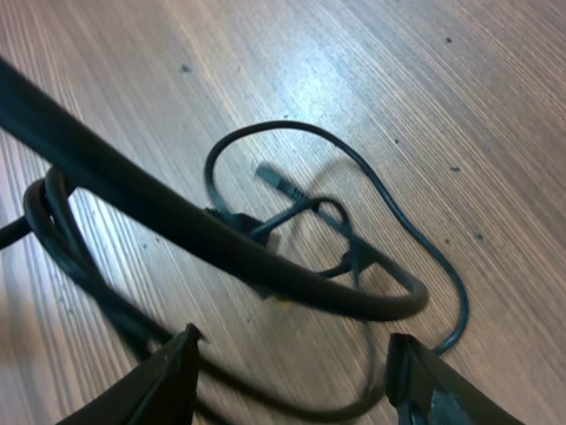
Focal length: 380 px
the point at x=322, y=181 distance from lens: 12 in
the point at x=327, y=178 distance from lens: 12 in
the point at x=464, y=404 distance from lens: 2 in
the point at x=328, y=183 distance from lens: 12 in
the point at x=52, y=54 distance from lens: 16 in
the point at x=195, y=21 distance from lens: 14 in
